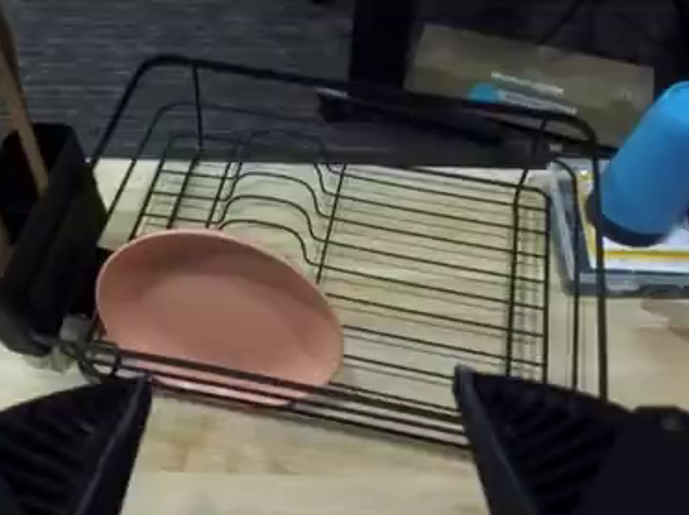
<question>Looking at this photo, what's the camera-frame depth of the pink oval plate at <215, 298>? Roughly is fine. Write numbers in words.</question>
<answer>Forty-seven centimetres</answer>
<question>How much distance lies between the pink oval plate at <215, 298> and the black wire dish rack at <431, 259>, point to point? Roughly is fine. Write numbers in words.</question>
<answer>Twenty-three centimetres</answer>
